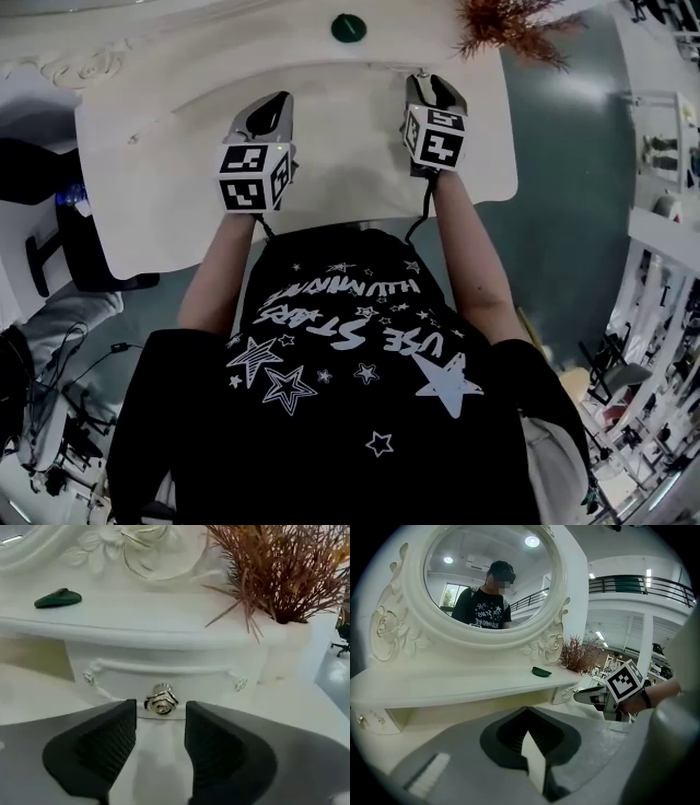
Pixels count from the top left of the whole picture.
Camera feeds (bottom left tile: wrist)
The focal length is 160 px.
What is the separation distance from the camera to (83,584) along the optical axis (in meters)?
0.19

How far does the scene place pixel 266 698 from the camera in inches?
6.78

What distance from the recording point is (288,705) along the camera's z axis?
0.532 feet

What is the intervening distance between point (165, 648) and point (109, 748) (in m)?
0.07

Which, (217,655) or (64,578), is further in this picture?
(64,578)

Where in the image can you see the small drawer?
(115, 675)

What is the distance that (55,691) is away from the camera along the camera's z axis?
0.16m

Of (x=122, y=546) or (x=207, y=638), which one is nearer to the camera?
(x=207, y=638)

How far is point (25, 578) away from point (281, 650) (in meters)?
0.39

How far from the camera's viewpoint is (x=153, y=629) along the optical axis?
9.7 centimetres

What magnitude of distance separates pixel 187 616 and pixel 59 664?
0.649 feet

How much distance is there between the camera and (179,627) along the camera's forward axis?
0.10 m

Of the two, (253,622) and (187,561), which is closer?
(253,622)

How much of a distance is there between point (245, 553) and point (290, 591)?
0.06 metres

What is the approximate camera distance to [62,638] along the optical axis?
104 mm

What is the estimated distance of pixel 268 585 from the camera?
0.12 meters

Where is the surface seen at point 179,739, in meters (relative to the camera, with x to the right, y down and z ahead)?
(0.004, 0.064, 0.133)

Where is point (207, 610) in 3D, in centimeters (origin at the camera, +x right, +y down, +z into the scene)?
(3.0, -4.7, 13.0)
